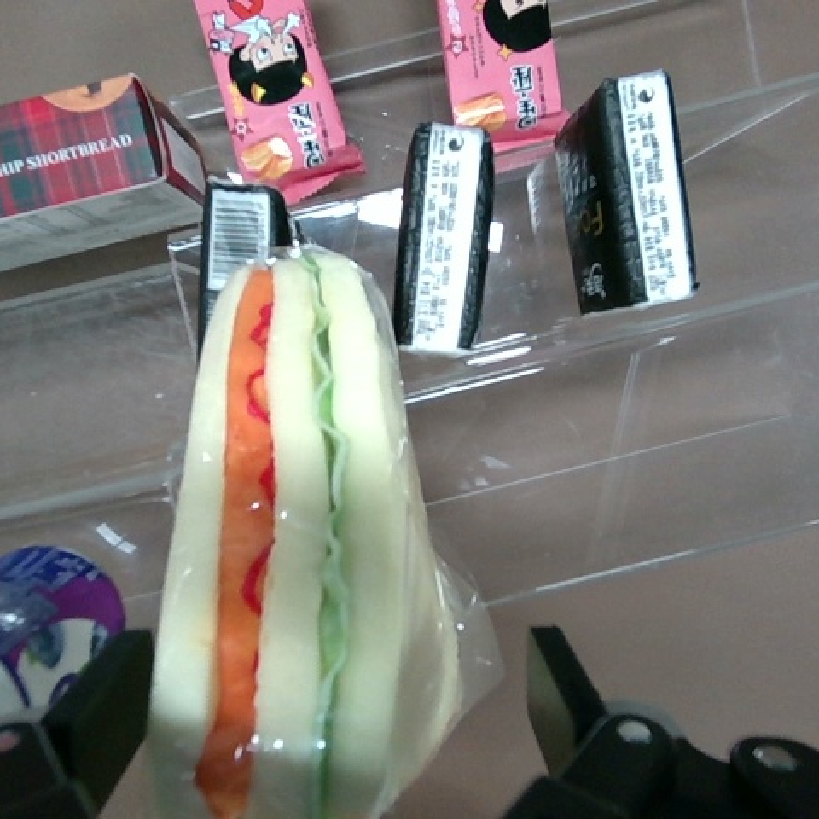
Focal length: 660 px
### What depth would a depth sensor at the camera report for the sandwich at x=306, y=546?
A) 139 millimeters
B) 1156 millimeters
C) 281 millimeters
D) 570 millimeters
A

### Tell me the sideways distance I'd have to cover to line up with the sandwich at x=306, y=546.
left by 7 millimeters

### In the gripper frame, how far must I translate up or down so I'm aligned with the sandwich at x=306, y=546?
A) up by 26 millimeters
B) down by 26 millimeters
A

